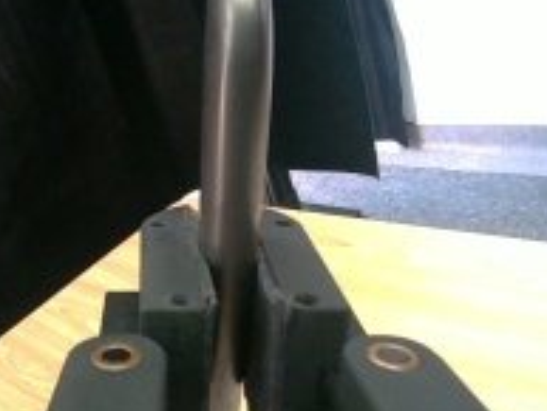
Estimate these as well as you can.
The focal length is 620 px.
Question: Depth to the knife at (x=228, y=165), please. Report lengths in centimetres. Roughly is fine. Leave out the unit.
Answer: 9

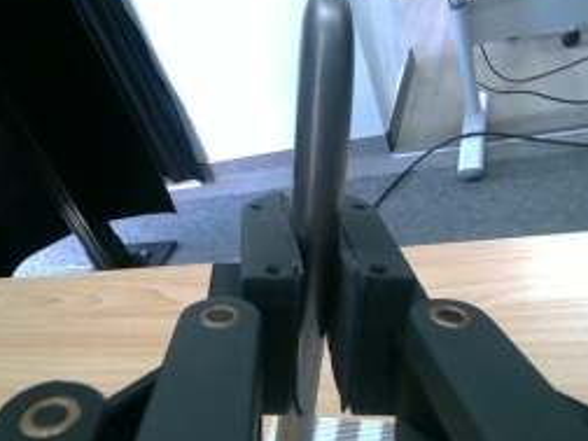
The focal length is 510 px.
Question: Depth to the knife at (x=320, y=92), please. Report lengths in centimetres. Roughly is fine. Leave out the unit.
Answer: 8

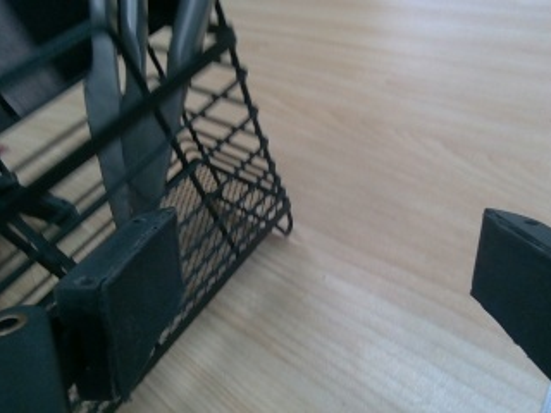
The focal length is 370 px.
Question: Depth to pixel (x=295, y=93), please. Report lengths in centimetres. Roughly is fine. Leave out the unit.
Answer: 33

